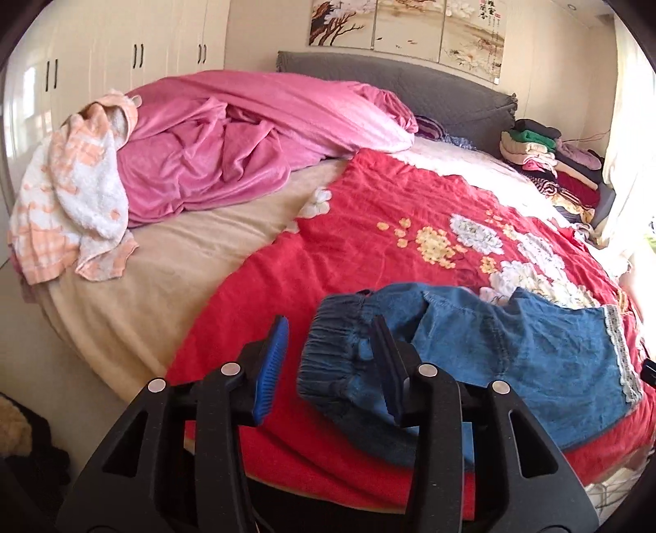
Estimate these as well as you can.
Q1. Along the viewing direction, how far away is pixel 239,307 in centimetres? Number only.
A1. 22

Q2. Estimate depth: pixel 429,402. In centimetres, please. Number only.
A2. 6

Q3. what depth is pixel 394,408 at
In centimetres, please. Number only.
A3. 7

